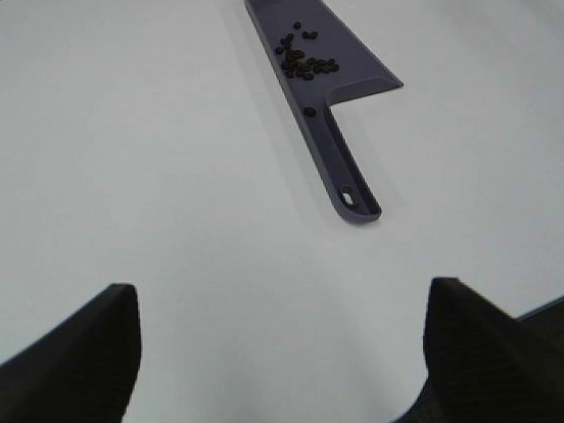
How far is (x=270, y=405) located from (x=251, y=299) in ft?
0.243

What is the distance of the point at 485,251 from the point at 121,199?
0.300 m

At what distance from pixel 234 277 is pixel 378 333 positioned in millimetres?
114

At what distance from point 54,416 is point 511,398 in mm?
72

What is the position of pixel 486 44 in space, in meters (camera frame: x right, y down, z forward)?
(0.214, -0.175, 0.523)

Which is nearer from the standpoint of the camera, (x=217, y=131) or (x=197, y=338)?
(x=197, y=338)

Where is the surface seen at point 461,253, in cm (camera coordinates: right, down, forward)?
(13.9, 3.3, 39.6)

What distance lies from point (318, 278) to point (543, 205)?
0.197 metres

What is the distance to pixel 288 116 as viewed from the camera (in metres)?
0.475

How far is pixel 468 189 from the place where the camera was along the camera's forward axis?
0.428m

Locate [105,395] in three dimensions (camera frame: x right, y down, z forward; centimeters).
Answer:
(-3.4, 3.6, 10.1)

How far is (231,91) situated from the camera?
494 mm

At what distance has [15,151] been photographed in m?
0.460

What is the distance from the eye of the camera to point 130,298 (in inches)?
4.44

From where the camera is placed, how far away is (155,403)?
1.128 feet

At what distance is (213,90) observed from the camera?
0.495 meters

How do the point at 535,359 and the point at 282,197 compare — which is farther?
the point at 282,197

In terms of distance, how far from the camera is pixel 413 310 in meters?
0.372

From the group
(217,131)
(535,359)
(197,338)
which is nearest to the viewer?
(535,359)

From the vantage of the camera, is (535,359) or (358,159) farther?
(358,159)

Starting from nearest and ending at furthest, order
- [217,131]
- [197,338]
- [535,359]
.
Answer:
[535,359], [197,338], [217,131]

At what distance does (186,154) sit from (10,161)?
6.20 inches

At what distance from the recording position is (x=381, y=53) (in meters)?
0.520
